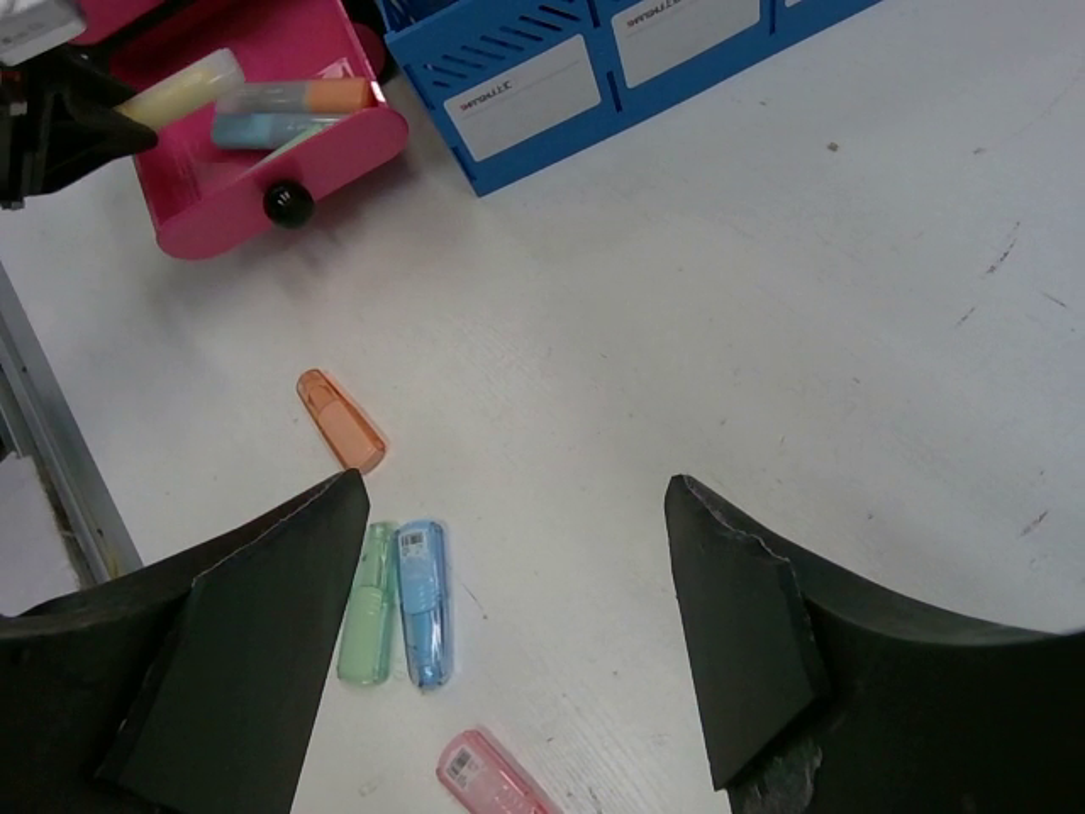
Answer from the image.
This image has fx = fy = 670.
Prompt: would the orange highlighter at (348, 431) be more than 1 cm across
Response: yes

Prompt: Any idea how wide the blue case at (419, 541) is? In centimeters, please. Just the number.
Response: 2.5

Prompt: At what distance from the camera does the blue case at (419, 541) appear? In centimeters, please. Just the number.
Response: 35.5

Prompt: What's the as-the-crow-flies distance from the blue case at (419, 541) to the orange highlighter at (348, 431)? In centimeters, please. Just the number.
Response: 8.7

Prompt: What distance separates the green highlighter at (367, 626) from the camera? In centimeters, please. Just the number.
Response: 34.6

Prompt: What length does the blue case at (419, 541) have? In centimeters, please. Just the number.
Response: 8.4

